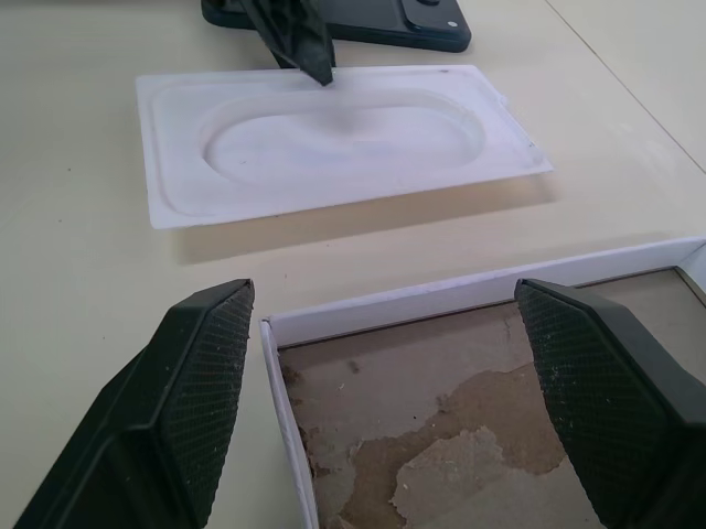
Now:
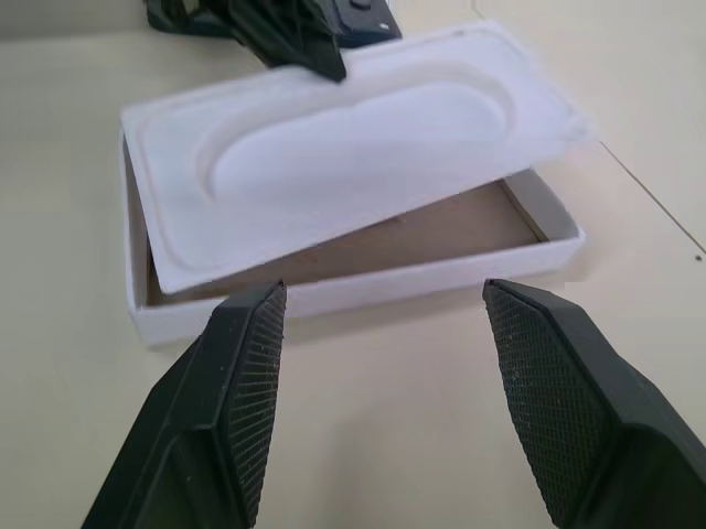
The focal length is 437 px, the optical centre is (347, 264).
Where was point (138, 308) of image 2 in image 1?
moved
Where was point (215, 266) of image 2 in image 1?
moved
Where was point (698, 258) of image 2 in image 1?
out of view
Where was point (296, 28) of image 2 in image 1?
moved
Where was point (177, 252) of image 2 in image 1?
moved
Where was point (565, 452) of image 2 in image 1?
on the gripper
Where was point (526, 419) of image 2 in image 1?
on the gripper
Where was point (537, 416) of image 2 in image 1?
on the gripper
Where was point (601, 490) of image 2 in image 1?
on the gripper
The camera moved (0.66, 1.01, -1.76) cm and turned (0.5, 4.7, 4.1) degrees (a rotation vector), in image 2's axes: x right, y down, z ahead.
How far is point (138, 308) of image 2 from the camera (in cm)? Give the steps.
In image 1: it moved, so can't triangulate
Depth by eye ≈ 15.7 cm
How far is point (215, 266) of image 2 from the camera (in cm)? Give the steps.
In image 1: it moved, so can't triangulate
Depth by eye ≈ 15.0 cm
